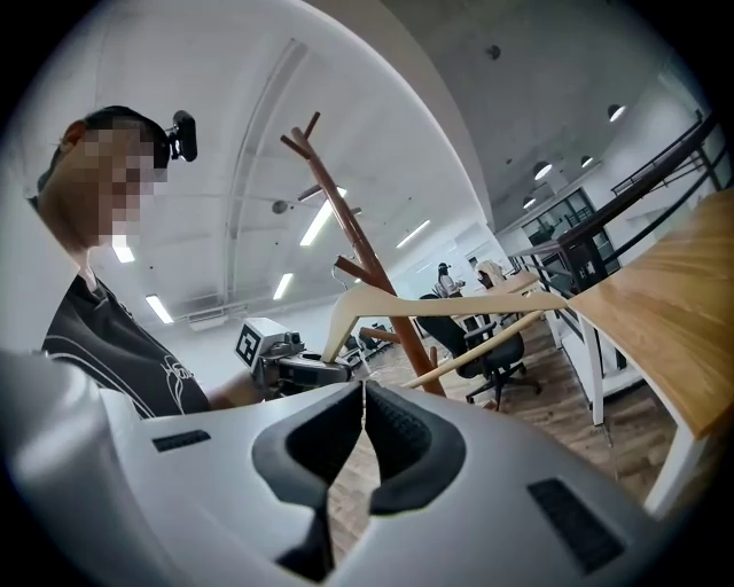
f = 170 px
need distance the spot at pixel (360, 174) to the spot at pixel (490, 237)
[A] 2.00 metres
[B] 1.02 metres
[C] 7.77 metres
[D] 3.94 metres
[D]
Which of the spot at pixel (279, 330) and the spot at pixel (418, 283) is at the greater distance from the camera?
[A] the spot at pixel (279, 330)
[B] the spot at pixel (418, 283)
[B]
Work out how far the spot at pixel (279, 330) is from the spot at pixel (485, 276).
[A] 11.65 metres
[B] 5.08 metres
[C] 3.36 metres
[D] 7.69 metres
[C]
What distance separates the spot at pixel (485, 276) from the camera?
[A] 5.82 metres
[B] 2.73 metres
[C] 26.34 metres
[D] 12.38 metres
[B]
